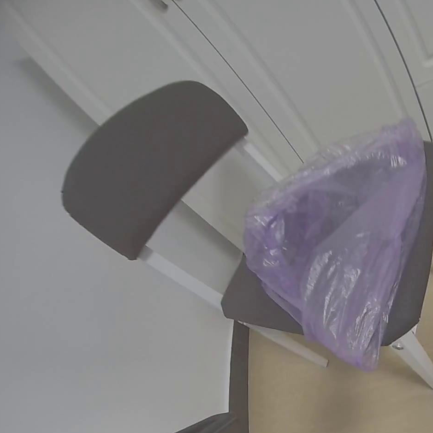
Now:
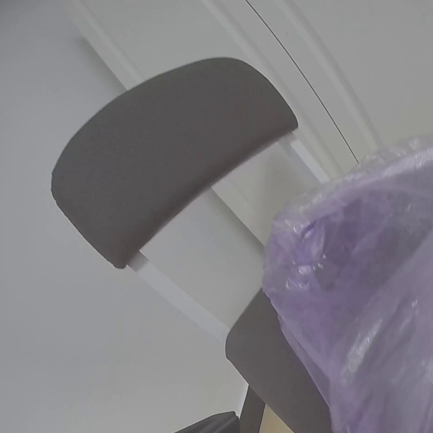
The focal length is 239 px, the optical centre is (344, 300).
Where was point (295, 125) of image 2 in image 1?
[246, 132]
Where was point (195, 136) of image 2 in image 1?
[175, 150]
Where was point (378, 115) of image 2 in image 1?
[310, 113]
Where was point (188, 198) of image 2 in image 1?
[177, 199]
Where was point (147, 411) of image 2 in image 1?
[150, 399]
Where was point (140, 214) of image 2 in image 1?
[146, 215]
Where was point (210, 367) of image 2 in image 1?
[194, 351]
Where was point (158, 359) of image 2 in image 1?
[149, 351]
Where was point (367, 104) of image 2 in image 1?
[300, 105]
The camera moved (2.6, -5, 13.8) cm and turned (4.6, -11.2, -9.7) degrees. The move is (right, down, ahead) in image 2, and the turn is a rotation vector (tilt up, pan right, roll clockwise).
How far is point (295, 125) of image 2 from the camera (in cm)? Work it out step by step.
Match in image 1: (246, 132)
Lens distortion: too large to triangulate
Estimated depth ~ 37.6 cm
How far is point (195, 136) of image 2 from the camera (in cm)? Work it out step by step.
Match in image 1: (175, 150)
Lens distortion: too large to triangulate
Estimated depth ~ 26.2 cm
